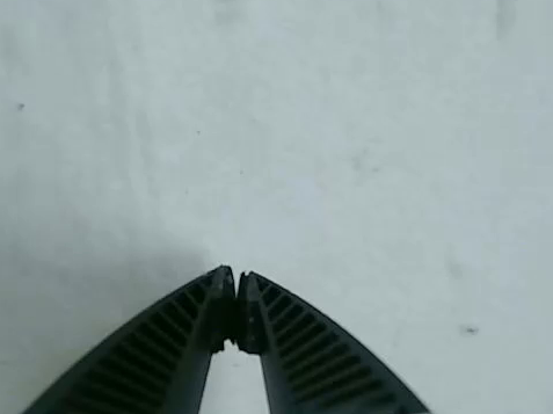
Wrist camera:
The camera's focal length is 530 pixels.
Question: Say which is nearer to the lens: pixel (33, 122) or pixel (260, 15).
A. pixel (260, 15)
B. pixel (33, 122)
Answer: B. pixel (33, 122)

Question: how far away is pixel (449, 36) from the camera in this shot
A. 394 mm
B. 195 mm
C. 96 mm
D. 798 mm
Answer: B. 195 mm

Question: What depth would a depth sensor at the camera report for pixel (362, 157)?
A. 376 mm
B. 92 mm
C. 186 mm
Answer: C. 186 mm

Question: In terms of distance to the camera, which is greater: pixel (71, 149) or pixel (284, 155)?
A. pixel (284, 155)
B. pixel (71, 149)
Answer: A. pixel (284, 155)

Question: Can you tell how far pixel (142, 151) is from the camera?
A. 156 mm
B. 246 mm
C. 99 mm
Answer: A. 156 mm

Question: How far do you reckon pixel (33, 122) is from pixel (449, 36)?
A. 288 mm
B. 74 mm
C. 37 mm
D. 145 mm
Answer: D. 145 mm

